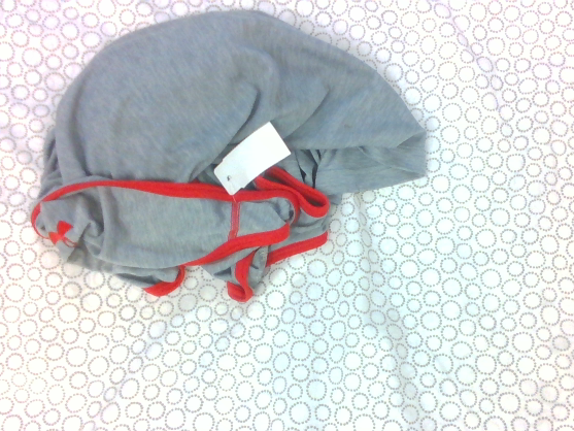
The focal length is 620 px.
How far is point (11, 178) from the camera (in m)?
0.45
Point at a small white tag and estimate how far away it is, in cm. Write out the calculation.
Location: (249, 158)
Endpoints: (219, 181), (280, 137)
Size in pixels = √((280 − 219)² + (181 − 137)²) = 75 px
True size ≈ 4.8 cm
Depth = focal length × true size / size in pixels = 620 × 4.8 / 75 = 39.7 cm
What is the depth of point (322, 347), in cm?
43.0
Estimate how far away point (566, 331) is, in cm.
43.1
